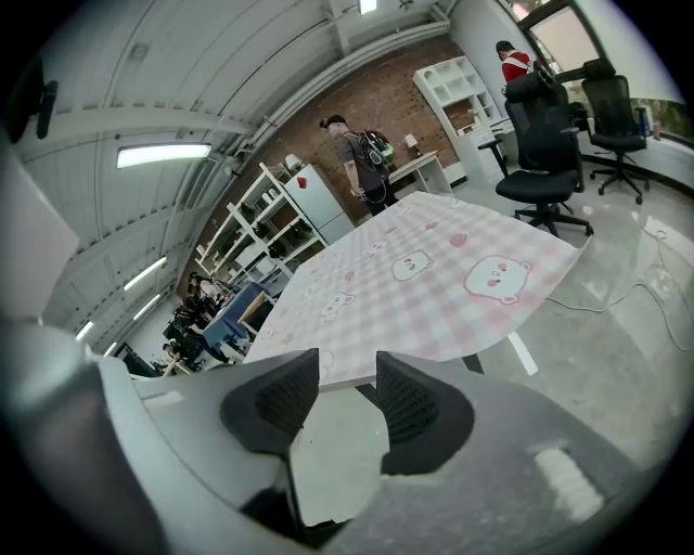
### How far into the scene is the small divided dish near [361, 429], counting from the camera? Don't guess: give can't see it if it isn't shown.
can't see it

### How far into the scene is the point at [453, 279], counting from the camera?
214 mm

